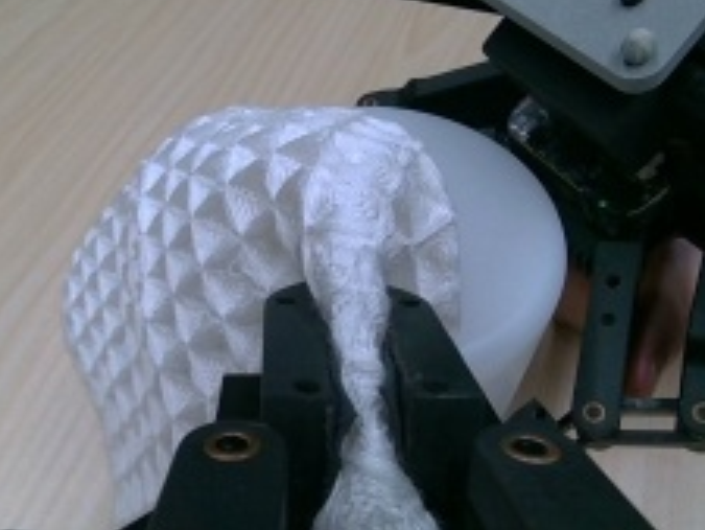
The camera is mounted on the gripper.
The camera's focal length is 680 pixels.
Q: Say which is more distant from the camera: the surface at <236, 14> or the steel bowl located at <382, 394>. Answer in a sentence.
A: I don't see a steel bowl.
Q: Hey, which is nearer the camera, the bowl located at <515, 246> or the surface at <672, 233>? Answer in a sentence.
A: The bowl located at <515, 246> and the surface at <672, 233> differ in depth, and the closer of them is the bowl located at <515, 246>.
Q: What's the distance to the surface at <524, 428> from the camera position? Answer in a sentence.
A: From the lens, the surface at <524, 428> is about 7.6 cm away.
